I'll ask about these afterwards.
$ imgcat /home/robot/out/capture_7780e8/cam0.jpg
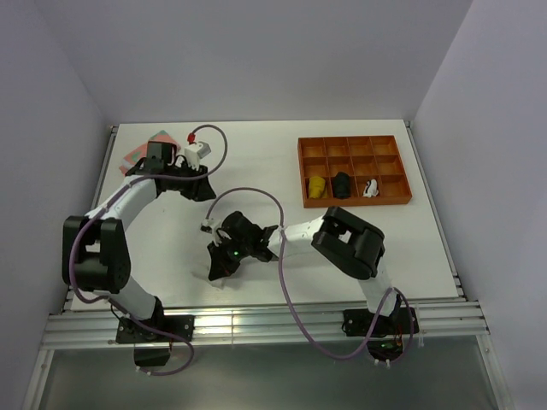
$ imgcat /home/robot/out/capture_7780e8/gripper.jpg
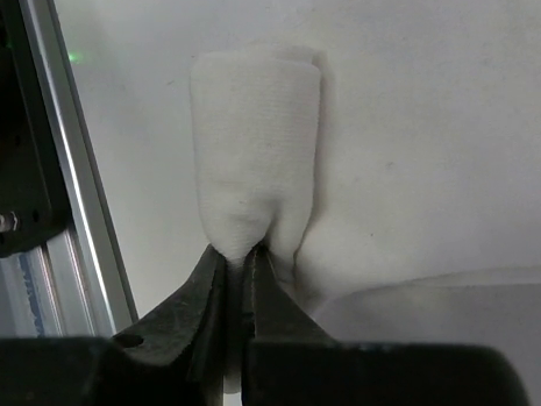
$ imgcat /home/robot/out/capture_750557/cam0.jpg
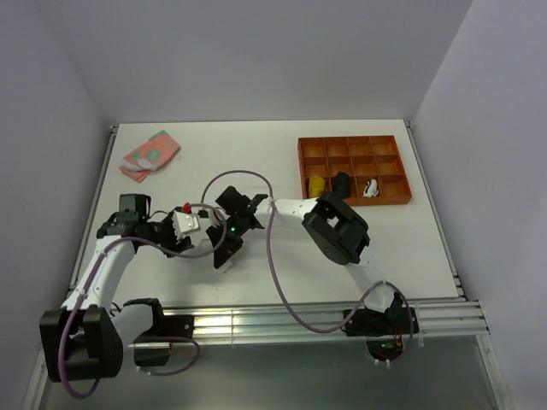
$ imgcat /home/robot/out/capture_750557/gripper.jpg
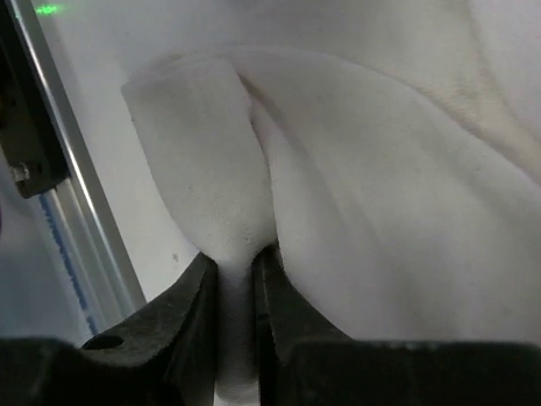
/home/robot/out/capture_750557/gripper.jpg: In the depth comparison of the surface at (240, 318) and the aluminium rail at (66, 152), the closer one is the surface at (240, 318).
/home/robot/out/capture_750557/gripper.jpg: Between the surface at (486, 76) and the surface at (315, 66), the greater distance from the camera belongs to the surface at (315, 66).
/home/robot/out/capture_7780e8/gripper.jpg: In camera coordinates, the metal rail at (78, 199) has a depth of 8.3 inches.
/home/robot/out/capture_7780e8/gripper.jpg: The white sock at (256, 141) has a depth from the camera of 4.9 inches.
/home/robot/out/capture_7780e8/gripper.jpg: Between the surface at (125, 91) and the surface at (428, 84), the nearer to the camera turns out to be the surface at (428, 84).
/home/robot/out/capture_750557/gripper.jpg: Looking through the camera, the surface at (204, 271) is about 4.5 inches away.
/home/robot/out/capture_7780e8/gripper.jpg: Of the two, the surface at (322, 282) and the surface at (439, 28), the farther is the surface at (322, 282).
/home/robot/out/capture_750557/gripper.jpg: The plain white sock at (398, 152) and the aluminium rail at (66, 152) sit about 7.7 inches from each other.
